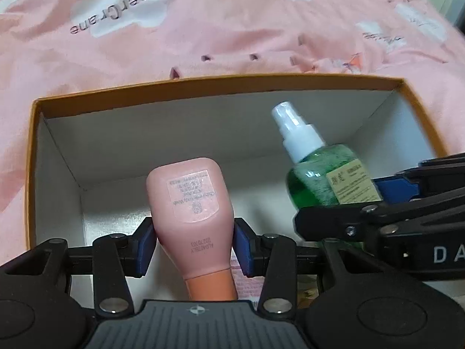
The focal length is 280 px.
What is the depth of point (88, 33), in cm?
37.2
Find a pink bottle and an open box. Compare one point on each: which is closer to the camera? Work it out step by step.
Pink bottle: at (192, 207), depth ~ 13.1 cm
Open box: at (218, 84), depth ~ 16.2 cm
Comparison: 13.1 < 16.2
Closer to the camera: pink bottle
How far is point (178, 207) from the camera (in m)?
0.131
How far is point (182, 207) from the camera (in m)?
0.131
